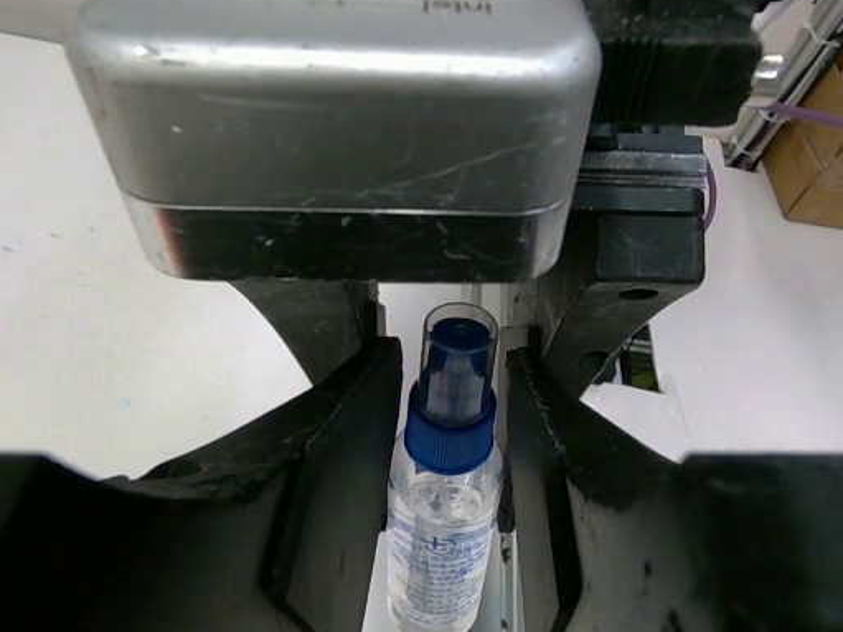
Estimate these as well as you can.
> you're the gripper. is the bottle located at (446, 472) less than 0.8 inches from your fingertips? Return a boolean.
false
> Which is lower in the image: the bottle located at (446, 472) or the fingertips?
the bottle located at (446, 472)
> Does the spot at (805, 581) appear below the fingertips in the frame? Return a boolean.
true
